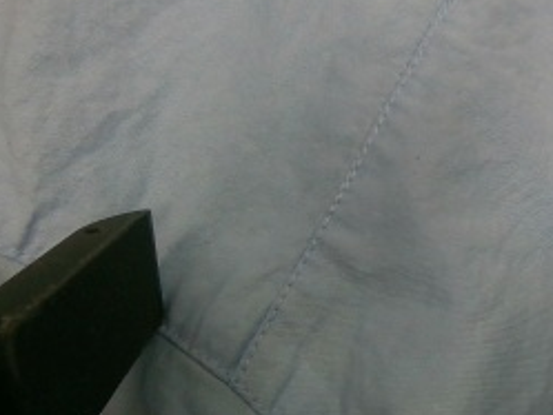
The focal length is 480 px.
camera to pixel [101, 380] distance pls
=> 7.8 cm.
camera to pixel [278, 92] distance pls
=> 14.5 cm.
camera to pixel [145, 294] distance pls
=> 9.2 cm.
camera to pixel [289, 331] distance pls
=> 10.8 cm.
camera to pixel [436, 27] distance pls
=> 14.3 cm.
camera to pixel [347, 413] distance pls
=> 9.7 cm.
